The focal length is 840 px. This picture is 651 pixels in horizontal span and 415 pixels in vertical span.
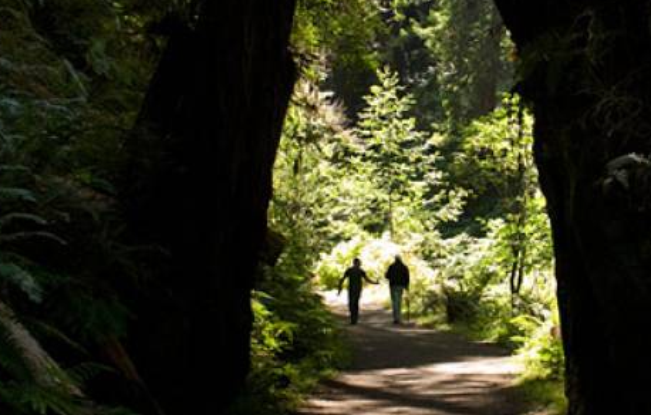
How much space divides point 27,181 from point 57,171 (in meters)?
0.56

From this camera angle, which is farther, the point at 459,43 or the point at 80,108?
the point at 459,43

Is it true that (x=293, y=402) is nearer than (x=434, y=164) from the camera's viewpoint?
Yes

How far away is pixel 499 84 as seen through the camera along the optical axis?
142 ft

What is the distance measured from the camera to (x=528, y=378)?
33.2ft

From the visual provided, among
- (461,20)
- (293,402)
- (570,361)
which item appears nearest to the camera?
(570,361)

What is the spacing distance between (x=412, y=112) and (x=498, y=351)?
3256 cm

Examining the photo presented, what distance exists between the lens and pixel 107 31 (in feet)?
31.4

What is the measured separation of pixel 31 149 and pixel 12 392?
1.96m

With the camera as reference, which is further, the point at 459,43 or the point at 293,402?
the point at 459,43

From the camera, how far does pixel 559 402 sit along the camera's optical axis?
7789 mm

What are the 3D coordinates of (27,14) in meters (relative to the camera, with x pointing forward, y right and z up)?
(8.46, -2.85, 1.87)

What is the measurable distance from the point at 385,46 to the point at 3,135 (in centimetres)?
4195

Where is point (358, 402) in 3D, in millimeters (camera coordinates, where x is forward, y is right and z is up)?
(9797, 400, -2227)

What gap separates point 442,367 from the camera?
13.1m

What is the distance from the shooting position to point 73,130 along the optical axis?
6285mm

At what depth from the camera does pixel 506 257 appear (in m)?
18.0

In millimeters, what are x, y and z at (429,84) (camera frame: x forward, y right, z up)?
(45699, 5740, 6732)

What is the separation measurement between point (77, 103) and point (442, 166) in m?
36.2

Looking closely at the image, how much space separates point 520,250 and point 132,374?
12504mm

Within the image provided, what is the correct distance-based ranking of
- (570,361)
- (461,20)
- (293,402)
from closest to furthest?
(570,361) < (293,402) < (461,20)

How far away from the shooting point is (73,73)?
738 cm

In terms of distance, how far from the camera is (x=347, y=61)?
39.8 feet
